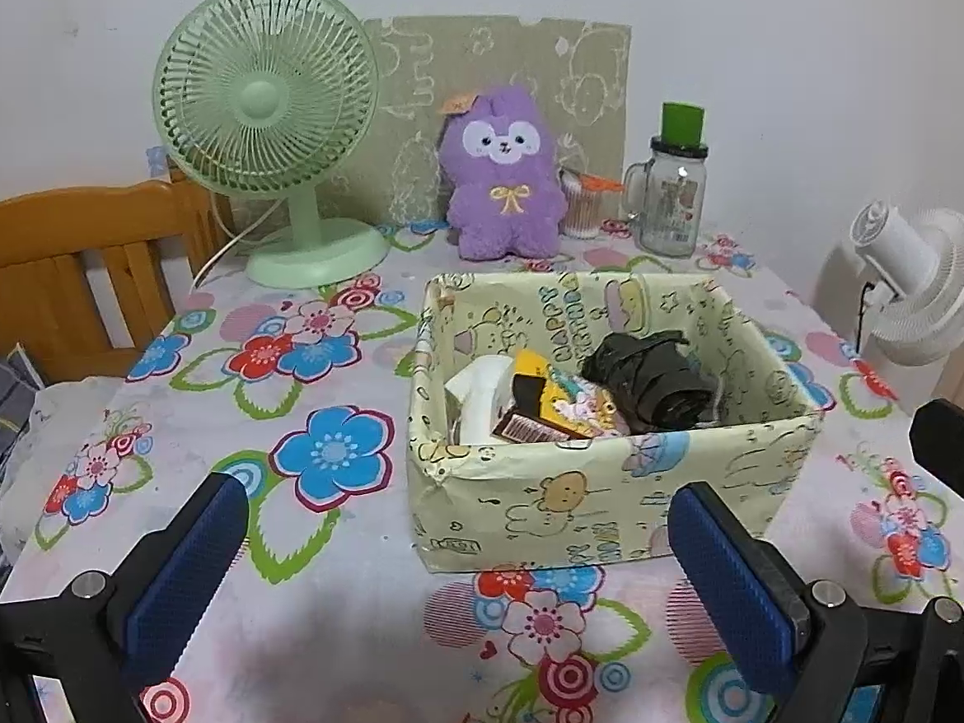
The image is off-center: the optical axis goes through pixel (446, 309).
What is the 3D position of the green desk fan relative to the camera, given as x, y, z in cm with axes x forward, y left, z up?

(39.4, 16.2, 18.5)

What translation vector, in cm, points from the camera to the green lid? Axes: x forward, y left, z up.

(50.1, -25.9, 23.8)

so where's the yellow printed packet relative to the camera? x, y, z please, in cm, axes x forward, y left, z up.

(25.4, -5.2, -3.5)

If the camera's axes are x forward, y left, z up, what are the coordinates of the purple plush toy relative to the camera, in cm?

(54.3, -5.4, 15.2)

